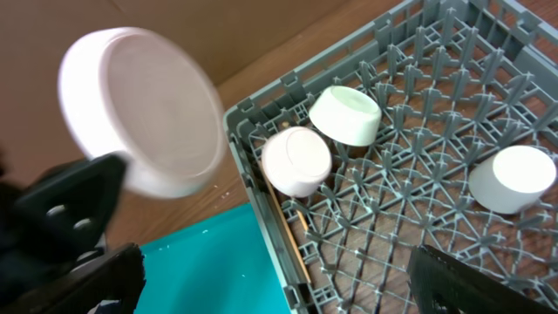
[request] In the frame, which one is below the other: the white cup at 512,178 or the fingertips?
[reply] the fingertips
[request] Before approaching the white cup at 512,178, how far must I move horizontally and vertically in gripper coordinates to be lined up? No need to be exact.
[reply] right: 27 cm, down: 9 cm
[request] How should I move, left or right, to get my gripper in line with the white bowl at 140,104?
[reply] left
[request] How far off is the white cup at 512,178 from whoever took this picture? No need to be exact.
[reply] 33 cm
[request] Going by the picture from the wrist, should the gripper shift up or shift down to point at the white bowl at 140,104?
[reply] up
